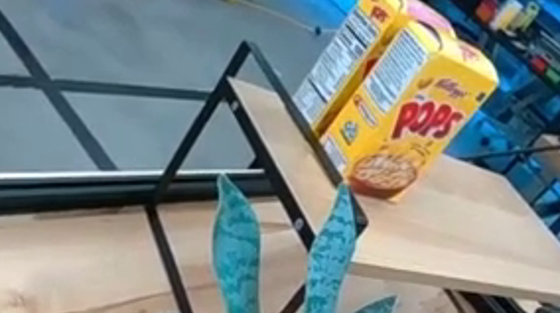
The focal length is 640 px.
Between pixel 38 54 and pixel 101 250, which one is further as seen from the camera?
pixel 38 54

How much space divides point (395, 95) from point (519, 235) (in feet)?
0.96

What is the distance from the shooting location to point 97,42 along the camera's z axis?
2330mm

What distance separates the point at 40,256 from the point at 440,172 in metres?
0.39

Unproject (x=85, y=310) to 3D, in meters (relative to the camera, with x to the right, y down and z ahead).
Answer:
(-0.141, 0.112, 0.457)

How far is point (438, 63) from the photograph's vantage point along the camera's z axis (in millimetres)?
434

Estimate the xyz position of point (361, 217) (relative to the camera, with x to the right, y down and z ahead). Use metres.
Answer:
(0.050, 0.037, 0.384)

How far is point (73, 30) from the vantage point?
228.6cm

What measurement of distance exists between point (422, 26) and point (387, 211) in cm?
14.0

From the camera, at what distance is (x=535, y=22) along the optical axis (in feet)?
10.81

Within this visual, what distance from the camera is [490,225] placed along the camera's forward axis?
0.62 metres

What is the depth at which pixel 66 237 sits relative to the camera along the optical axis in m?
0.50

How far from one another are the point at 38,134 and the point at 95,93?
13.78 inches

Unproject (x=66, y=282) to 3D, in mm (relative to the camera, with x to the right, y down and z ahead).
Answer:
(-157, 93, 466)

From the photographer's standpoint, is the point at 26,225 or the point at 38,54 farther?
the point at 38,54

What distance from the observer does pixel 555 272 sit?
2.065 ft

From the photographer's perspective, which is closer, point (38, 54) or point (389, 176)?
point (389, 176)

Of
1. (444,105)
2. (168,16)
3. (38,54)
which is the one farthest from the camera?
(168,16)

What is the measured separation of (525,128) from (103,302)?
3.21m

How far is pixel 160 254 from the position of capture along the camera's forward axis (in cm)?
55.1

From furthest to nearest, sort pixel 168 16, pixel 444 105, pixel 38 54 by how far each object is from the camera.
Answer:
1. pixel 168 16
2. pixel 38 54
3. pixel 444 105

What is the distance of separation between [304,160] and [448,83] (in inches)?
4.50

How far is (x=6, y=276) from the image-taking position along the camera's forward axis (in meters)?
0.44
